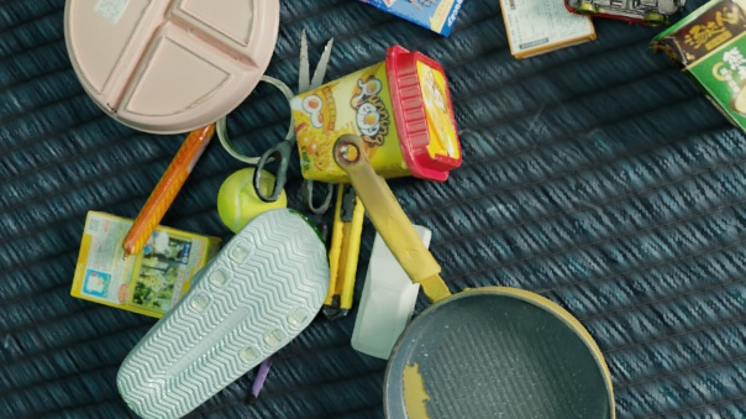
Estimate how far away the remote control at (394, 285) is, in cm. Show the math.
Edge pixels: (414, 224), (382, 359)
Real span across the line of sight ~ 12.7 cm
Span in the image = sqrt((414 - 382)**2 + (359 - 224)**2) = 139 px
Focal length ~ 1130 px
Distance from the camera = focal length * real span / span in the image = 1130 * 12.7 / 139 = 103.2 cm
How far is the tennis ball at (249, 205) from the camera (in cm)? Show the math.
Edge pixels: (222, 222), (284, 189)
Real span across the line of sight ~ 6.6 cm
Span in the image = sqrt((284 - 222)**2 + (222 - 189)**2) = 70 px
Distance from the camera = focal length * real span / span in the image = 1130 * 6.6 / 70 = 106.5 cm
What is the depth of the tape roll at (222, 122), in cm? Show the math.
Edge pixels: (229, 155), (293, 92)
Real span across the line of sight ~ 8.7 cm
Span in the image = sqrt((293 - 229)**2 + (155 - 92)**2) = 90 px
Distance from the camera = focal length * real span / span in the image = 1130 * 8.7 / 90 = 109.2 cm
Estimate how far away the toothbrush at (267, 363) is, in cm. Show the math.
Edge pixels: (311, 222), (256, 402)
Real span across the line of sight ~ 17.8 cm
Span in the image = sqrt((311 - 256)**2 + (402 - 222)**2) = 188 px
Distance from the camera = focal length * real span / span in the image = 1130 * 17.8 / 188 = 107.0 cm
